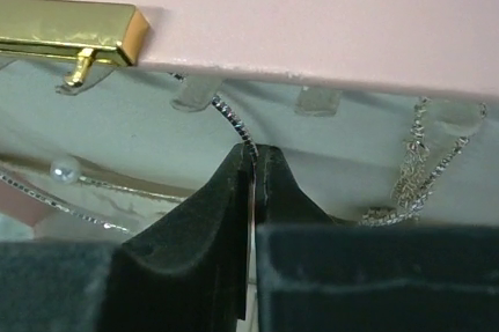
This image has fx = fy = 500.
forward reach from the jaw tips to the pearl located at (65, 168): 1.8 centimetres.
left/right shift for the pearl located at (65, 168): Left: 7.4 centimetres.
